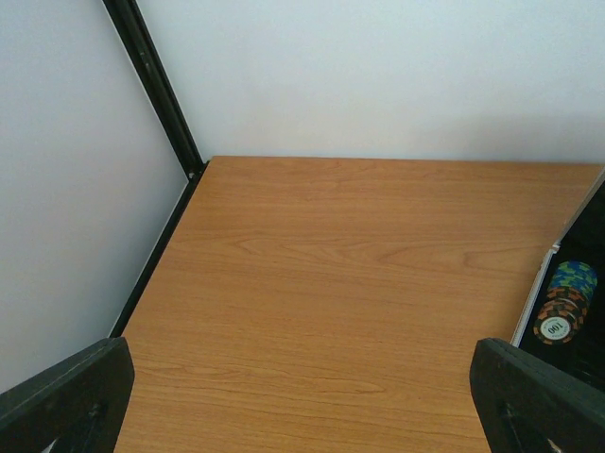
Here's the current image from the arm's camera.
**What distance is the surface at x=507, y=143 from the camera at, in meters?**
Its depth is about 0.562 m.

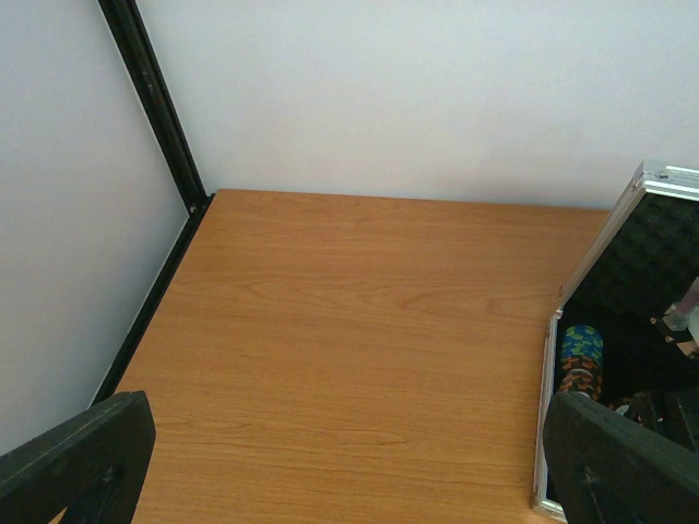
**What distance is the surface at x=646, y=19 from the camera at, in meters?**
Its depth is about 0.452 m.

